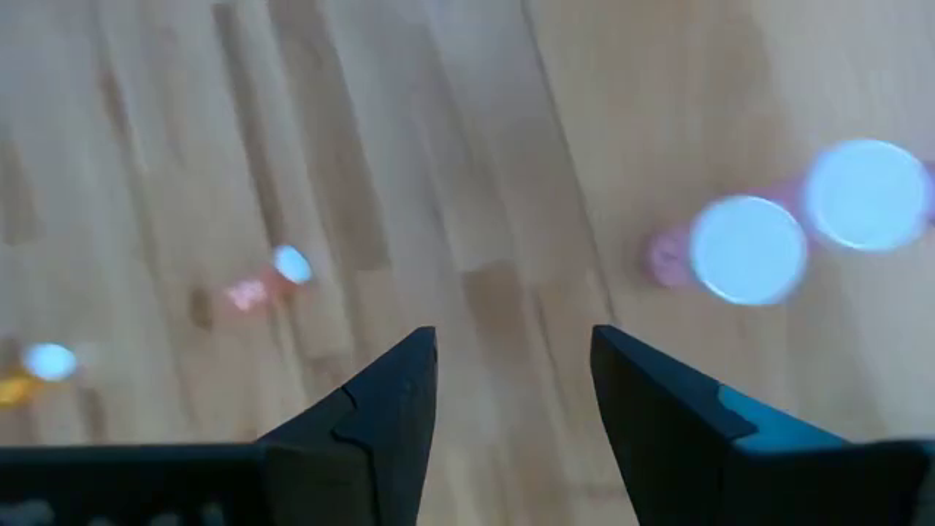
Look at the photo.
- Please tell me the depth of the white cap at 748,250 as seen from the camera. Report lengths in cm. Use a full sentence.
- The estimated depth of the white cap at 748,250 from the camera is 17.3 centimetres.
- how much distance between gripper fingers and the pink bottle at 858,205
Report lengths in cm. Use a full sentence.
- Measured from the fingertips, the pink bottle at 858,205 is 14.6 centimetres away.
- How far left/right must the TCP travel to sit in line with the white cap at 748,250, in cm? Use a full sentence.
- Compared with the fingertips, the white cap at 748,250 sits off to the side by 8.9 centimetres to the right.
